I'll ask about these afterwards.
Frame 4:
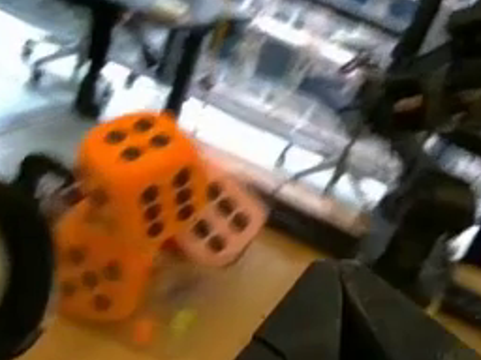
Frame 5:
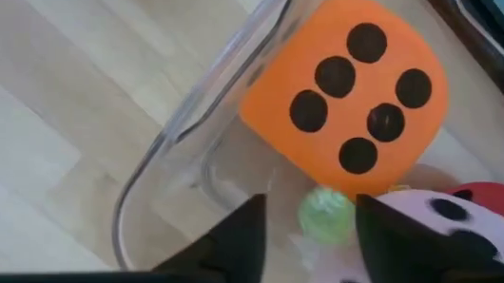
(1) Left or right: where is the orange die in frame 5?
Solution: Right.
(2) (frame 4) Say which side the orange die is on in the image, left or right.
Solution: Left.
